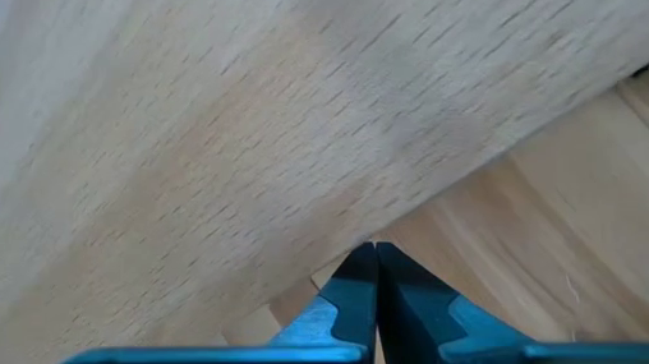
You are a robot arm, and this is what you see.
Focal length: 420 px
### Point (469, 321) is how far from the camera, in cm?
6.4 cm

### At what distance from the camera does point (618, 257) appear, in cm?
18.1 cm

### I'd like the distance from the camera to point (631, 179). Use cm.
17.6 cm

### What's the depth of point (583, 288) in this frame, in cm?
18.9 cm

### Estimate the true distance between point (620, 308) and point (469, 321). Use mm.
168 mm

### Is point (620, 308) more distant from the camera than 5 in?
yes

